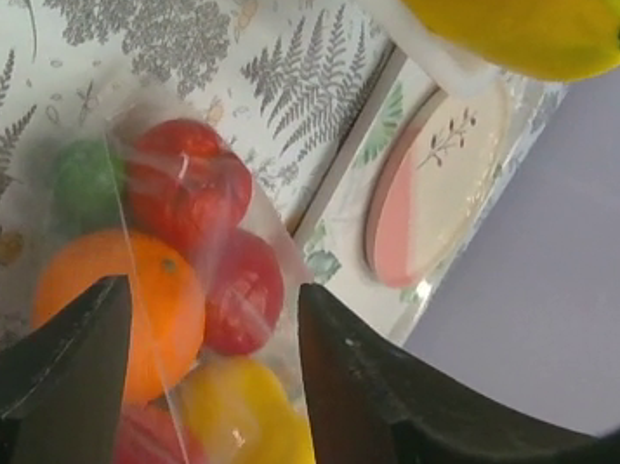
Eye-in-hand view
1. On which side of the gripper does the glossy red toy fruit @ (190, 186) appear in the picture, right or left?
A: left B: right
A
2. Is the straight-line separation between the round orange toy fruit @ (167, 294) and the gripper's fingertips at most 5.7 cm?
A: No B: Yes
A
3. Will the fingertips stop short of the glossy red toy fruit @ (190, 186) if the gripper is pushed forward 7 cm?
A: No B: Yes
B
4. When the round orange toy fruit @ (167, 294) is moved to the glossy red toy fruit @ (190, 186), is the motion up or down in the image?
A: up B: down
A
